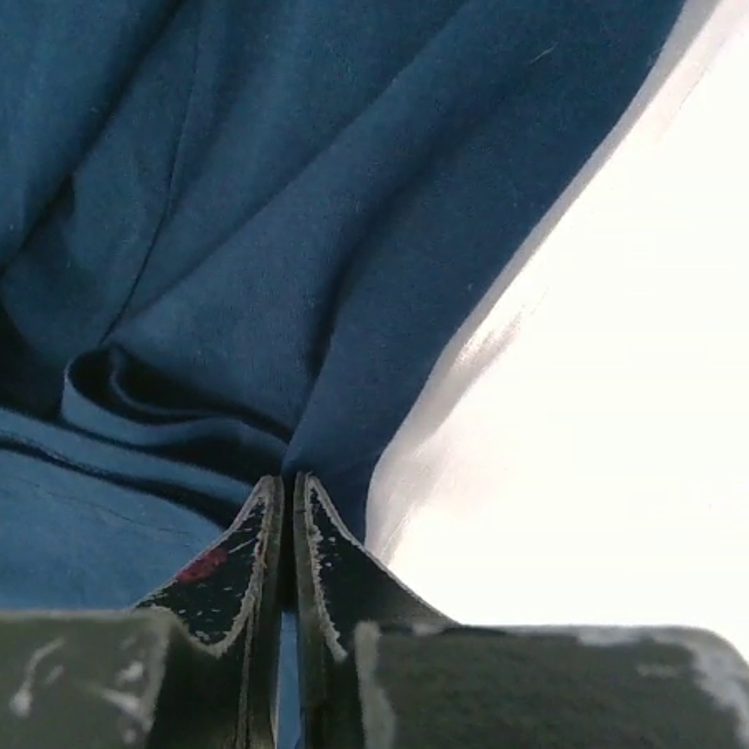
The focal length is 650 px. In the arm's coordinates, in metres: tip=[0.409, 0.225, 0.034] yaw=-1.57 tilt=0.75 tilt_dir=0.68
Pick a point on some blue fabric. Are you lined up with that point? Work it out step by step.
Blue fabric: pixel (159, 216)
Where the gripper would land, going straight down: (303, 482)
Gap right in the image ~ -0.039 m
Gap up in the image ~ 0.059 m
Image right, in the arm's axes = (cos(yaw), sin(yaw)) = (cos(-1.57), sin(-1.57)) = (0.001, -1.000)
Image up, in the arm's axes = (-sin(yaw), cos(yaw)) = (1.000, 0.001)
Move = gap right * image right + gap up * image up = -0.039 * (0.001, -1.000) + 0.059 * (1.000, 0.001) = (0.059, 0.039) m
Target = tip + move = (0.409, 0.225) + (0.059, 0.039) = (0.468, 0.264) m
Distance to move = sqrt(0.059**2 + 0.039**2) = 0.071 m
Lined up (within 0.02 m)? 0.071 >= 0.02, so no
